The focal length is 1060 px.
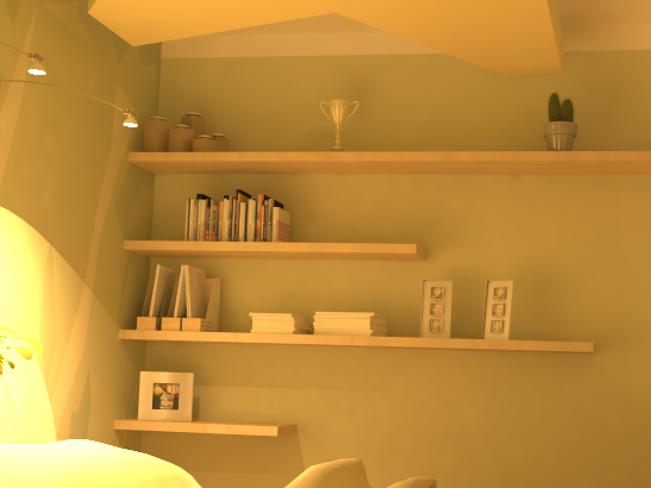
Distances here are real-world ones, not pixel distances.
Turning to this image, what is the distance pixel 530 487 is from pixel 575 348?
0.70 meters

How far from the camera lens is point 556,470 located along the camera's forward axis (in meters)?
4.52

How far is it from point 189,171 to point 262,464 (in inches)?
55.5

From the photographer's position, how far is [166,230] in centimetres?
511

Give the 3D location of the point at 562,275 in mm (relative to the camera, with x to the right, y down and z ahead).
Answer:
(1052, 139, 4622)

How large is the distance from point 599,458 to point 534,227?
1.06m

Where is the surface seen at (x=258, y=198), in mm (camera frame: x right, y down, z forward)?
(-295, -203, 4796)

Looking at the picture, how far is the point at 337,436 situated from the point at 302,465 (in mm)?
210

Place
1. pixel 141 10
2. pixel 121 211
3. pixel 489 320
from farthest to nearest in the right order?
1. pixel 121 211
2. pixel 489 320
3. pixel 141 10

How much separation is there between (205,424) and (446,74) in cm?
192

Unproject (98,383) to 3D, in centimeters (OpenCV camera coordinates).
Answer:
(-97, 60, 459)

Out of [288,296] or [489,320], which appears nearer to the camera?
[489,320]

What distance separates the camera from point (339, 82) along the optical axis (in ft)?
16.4

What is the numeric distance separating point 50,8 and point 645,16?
2.46 meters

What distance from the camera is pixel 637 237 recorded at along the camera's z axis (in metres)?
4.56

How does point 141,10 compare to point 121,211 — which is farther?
point 121,211

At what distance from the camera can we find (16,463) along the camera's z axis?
3023 mm

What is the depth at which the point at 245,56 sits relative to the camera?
5129 mm

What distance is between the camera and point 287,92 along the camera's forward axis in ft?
16.6

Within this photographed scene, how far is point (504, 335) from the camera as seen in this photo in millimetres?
4435

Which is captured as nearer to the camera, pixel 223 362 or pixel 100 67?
pixel 100 67

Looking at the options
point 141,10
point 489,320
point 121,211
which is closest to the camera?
point 141,10

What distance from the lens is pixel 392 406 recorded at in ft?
15.5
